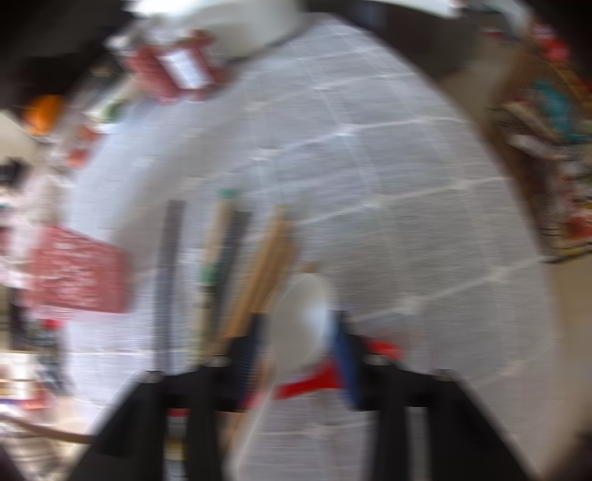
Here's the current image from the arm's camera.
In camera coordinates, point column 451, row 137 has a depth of 139 millimetres.
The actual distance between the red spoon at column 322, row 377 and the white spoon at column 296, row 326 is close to 36 millimetres.
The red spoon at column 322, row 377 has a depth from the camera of 120 millimetres.
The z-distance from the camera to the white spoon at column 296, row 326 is 122 millimetres.
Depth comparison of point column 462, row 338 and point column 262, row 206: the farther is point column 262, row 206.
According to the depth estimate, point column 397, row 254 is 133 millimetres from the camera.
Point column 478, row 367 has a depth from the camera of 102 millimetres.
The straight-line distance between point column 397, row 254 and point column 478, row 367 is 98 millimetres.
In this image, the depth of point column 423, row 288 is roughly 125 millimetres.
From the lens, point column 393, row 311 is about 126 millimetres away.
